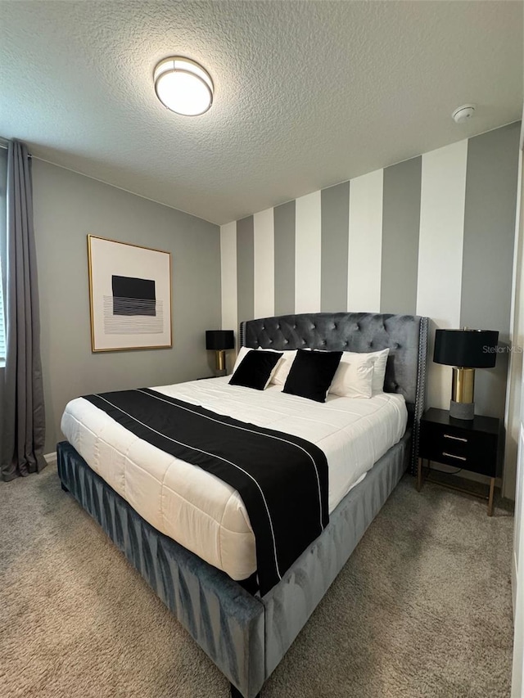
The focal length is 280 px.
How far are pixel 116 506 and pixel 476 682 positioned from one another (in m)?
1.67

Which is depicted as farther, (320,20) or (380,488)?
(380,488)

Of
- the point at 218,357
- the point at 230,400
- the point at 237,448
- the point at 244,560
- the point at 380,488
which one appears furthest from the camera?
the point at 218,357

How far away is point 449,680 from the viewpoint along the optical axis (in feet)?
3.32

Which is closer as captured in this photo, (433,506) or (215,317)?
(433,506)

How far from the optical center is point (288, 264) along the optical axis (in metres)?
3.38

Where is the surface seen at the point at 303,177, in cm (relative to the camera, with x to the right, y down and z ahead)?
(41, -172, 279)

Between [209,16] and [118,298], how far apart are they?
238 cm

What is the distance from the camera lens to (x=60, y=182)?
8.54ft

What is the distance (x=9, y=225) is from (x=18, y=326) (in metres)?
0.83

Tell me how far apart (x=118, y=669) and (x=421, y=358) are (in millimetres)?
2575

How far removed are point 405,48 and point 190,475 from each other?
7.78 feet

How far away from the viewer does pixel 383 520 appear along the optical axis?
1844mm

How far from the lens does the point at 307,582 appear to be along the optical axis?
113 cm

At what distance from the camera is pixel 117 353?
3084mm

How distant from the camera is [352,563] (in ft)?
4.99

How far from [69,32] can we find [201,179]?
146 centimetres

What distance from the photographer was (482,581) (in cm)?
141

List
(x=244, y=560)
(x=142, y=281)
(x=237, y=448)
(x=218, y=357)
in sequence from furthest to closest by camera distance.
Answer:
(x=218, y=357) > (x=142, y=281) > (x=237, y=448) > (x=244, y=560)

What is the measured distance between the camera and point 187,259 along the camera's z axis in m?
3.67

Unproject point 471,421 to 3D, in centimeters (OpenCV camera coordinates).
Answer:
(156, 54, 207)

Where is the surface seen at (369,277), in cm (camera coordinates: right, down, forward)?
(107, -71, 278)

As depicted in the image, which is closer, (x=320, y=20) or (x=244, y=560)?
(x=244, y=560)
